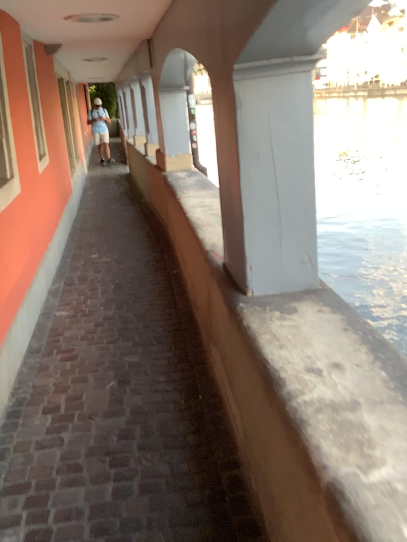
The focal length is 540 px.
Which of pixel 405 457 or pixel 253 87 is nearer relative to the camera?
pixel 405 457

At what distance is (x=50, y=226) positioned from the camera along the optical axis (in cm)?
498

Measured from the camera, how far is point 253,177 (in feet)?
6.61

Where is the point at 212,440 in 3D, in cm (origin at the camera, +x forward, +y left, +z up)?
(233, -4, -72)

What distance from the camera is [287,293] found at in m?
2.15

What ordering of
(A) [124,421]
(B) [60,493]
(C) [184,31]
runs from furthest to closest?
(C) [184,31] → (A) [124,421] → (B) [60,493]

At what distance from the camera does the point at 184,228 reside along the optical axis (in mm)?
3805

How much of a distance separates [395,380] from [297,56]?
109 cm

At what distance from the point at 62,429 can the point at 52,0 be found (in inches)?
91.3

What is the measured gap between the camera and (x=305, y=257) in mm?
2154

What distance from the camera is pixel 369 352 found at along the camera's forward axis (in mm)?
1636

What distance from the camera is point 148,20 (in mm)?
3834

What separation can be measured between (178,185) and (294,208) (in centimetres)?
281

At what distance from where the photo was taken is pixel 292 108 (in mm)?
1959

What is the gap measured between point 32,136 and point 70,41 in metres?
1.16

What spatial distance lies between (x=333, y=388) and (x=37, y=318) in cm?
270

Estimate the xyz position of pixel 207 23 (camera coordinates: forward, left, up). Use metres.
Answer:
(2.11, -0.02, 0.98)

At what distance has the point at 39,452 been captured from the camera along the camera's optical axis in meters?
2.30

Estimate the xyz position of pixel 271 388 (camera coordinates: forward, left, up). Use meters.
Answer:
(1.54, -0.19, -0.33)

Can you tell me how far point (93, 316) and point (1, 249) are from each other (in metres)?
1.01

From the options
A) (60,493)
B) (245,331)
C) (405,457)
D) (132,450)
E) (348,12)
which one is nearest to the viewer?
(405,457)

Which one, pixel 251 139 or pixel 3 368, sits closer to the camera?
pixel 251 139

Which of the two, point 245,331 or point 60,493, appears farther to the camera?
point 60,493
